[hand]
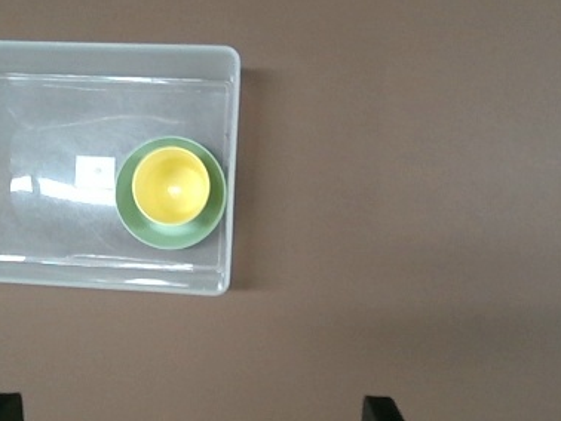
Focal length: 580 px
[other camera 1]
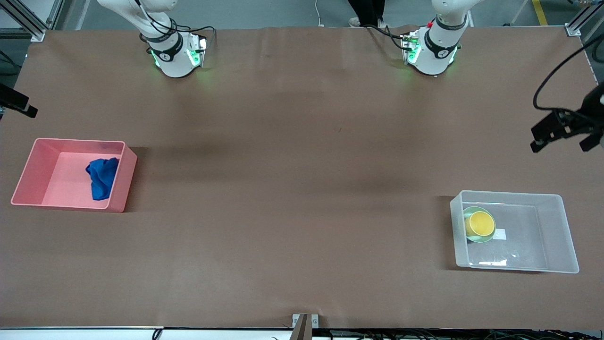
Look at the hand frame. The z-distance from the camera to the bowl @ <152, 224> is 59.6 centimetres.
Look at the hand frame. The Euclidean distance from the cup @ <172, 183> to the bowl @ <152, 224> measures 5.4 centimetres.
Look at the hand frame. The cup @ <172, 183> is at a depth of 57.7 centimetres.
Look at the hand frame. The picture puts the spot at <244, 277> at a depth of 63.8 centimetres.
